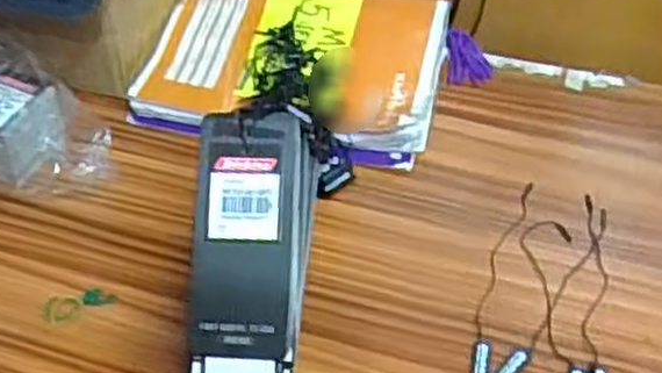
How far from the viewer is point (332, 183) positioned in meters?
0.551

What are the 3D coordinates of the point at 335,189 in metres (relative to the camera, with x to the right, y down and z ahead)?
(0.003, 0.002, 0.551)

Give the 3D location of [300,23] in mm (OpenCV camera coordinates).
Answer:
(-23, -120, 633)

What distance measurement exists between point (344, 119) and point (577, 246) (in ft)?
0.569

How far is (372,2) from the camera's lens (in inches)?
25.28

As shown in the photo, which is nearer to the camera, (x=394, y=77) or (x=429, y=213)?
(x=429, y=213)

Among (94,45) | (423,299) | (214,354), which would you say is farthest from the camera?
(94,45)

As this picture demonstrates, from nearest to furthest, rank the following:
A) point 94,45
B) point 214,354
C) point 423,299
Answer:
point 214,354 → point 423,299 → point 94,45

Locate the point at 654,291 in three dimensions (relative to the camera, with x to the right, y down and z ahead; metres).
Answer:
(0.185, 0.060, 0.500)

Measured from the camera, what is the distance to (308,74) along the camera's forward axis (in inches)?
23.90

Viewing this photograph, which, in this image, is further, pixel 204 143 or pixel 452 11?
pixel 452 11

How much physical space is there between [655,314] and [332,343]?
0.182m

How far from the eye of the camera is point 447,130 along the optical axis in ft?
1.938

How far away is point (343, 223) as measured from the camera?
53.3 cm

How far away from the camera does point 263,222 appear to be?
42.7 cm

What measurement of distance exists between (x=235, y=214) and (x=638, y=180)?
0.279 metres

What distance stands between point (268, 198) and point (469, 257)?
150mm

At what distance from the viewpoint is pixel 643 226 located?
0.533 m

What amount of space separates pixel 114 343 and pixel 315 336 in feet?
0.370

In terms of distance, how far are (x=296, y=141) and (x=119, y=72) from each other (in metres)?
0.205

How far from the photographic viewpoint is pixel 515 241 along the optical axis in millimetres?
524

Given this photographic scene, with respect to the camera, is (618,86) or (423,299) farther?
(618,86)

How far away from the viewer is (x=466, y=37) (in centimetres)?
63.8
